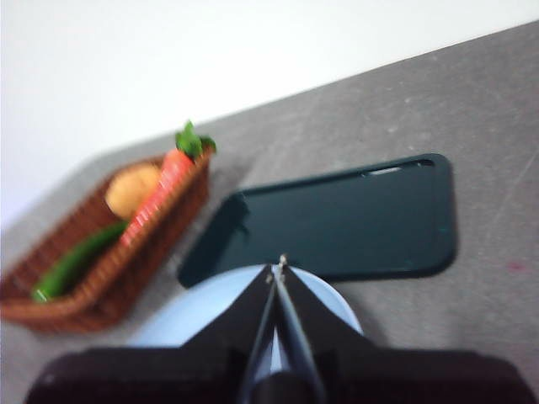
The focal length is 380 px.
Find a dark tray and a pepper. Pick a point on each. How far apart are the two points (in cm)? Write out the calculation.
Dark tray: at (337, 219), depth ≈ 36.3 cm
Pepper: at (77, 260), depth ≈ 44.3 cm
Difference across the image ≈ 29.4 cm
Depth difference = 44.3 - 36.3 = 8.0 cm
Straight-line distance = √(difference across the image² + depth difference²) = √(29.4² + 8.0²) = 30.5 cm
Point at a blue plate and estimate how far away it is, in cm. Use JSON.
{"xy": [194, 316], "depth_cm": 32.5}
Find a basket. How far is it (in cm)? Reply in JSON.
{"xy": [93, 312], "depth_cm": 33.5}
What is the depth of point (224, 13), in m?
0.72
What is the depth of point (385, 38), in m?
0.67
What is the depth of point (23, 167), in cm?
110.4
